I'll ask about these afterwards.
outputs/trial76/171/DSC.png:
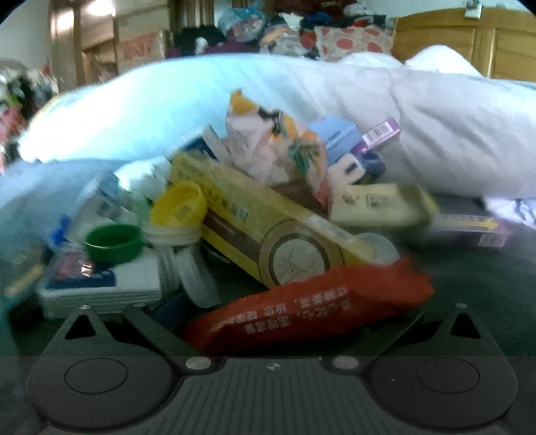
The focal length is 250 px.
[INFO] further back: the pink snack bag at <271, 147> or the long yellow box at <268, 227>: the pink snack bag
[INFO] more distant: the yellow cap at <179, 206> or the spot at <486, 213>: the spot at <486, 213>
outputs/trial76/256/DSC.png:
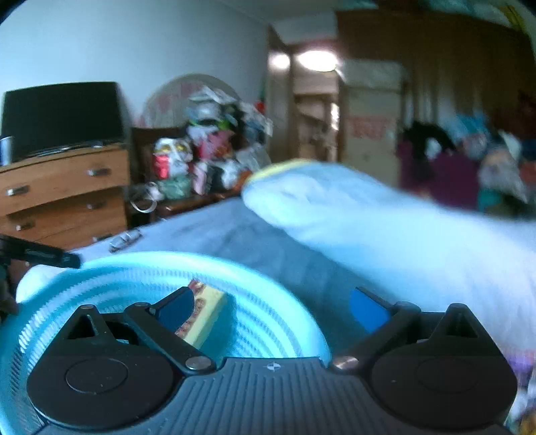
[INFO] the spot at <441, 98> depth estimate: 149.0 cm
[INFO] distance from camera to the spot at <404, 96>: 149.4 cm
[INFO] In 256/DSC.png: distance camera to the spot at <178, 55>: 174.8 cm
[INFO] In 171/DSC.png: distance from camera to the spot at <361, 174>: 21.0 cm
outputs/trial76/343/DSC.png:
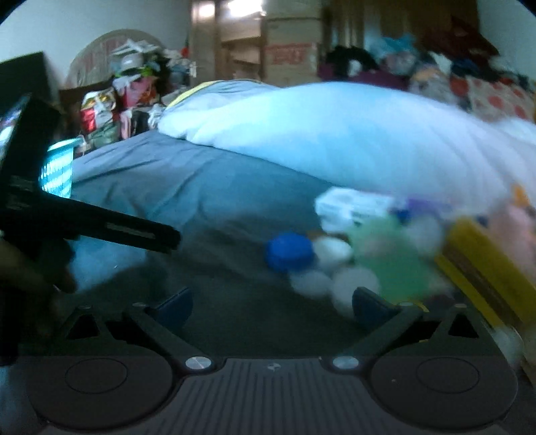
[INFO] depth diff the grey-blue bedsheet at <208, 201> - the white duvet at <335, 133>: -6.8 cm
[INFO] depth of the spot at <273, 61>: 156.1 cm
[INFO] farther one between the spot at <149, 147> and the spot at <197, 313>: the spot at <149, 147>
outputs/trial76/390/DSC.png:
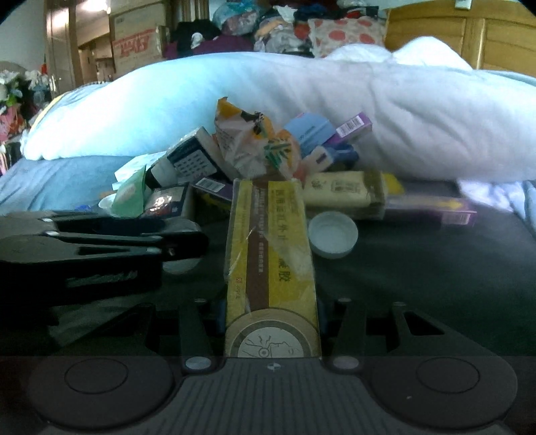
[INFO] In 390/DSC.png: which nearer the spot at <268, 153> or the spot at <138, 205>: the spot at <268, 153>
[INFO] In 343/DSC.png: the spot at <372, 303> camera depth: 10.8 cm
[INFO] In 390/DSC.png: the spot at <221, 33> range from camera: 130.4 cm
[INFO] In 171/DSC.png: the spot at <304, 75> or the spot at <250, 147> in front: the spot at <250, 147>
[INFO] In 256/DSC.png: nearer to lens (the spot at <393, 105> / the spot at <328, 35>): the spot at <393, 105>
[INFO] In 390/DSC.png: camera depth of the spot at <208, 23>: 128.5 cm
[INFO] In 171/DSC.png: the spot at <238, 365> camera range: 5.8 cm
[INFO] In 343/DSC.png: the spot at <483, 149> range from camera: 28.7 cm
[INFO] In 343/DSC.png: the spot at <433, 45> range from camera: 112.8 cm
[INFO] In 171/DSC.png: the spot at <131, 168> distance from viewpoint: 32.9 cm
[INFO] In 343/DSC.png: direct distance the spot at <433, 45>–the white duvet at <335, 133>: 167.3 cm
